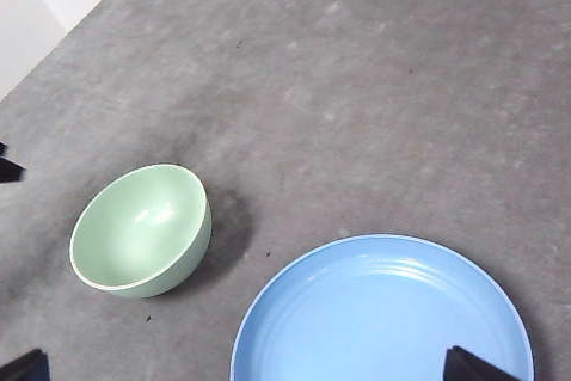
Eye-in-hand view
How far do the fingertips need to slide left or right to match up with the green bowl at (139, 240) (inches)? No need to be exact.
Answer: About 4 in to the left, I think.
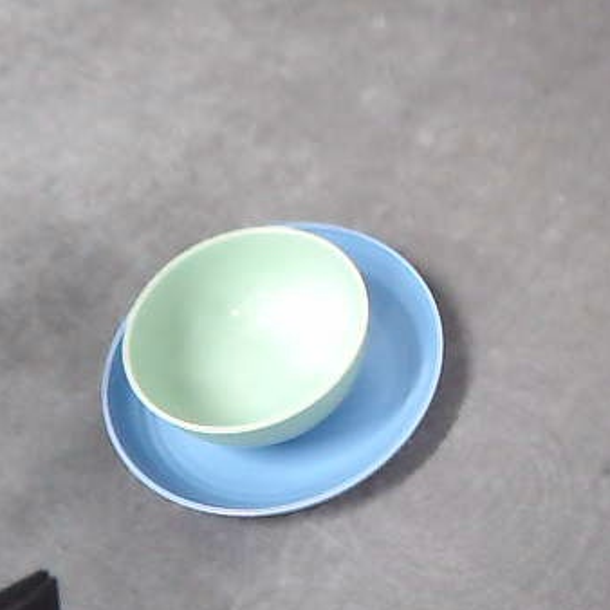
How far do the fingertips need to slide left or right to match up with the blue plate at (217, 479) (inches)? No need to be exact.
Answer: About 3 in to the left, I think.
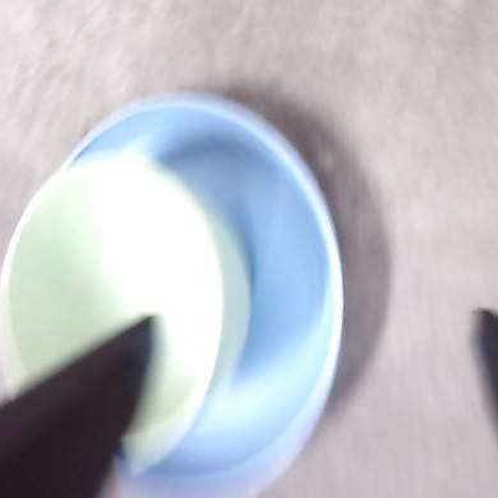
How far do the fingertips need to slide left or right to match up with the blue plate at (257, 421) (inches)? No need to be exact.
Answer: About 1 in to the left, I think.
